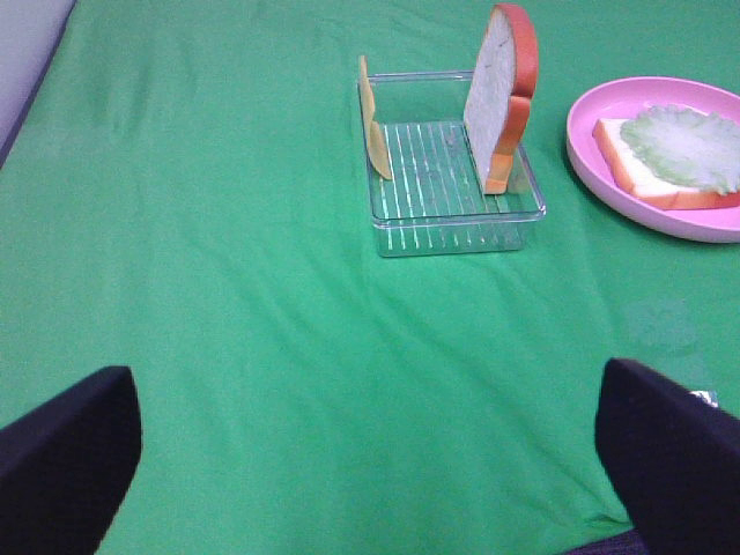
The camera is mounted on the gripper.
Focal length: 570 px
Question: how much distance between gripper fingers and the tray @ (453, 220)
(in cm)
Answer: 33

